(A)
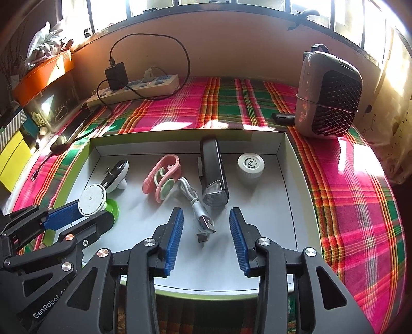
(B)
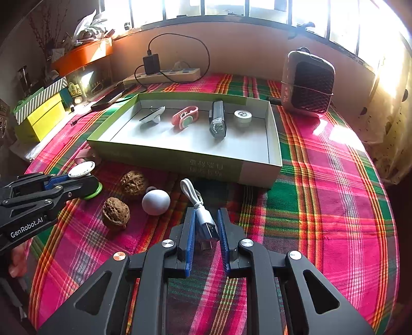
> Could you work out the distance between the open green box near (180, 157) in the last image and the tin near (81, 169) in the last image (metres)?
0.107
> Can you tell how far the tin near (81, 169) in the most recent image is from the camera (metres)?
0.129
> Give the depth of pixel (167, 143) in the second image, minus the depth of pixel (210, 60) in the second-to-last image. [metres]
-0.126
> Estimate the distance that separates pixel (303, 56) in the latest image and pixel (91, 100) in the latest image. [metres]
0.618
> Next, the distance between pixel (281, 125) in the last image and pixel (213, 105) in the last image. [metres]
0.120
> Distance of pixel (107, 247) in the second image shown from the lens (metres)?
0.118
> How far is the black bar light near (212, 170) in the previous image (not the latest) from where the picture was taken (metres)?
0.134
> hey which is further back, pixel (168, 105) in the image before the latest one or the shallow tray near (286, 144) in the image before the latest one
pixel (168, 105) in the image before the latest one
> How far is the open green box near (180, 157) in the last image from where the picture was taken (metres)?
0.151
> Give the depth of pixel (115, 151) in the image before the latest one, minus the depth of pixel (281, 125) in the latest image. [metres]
-0.057
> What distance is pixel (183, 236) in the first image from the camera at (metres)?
0.126
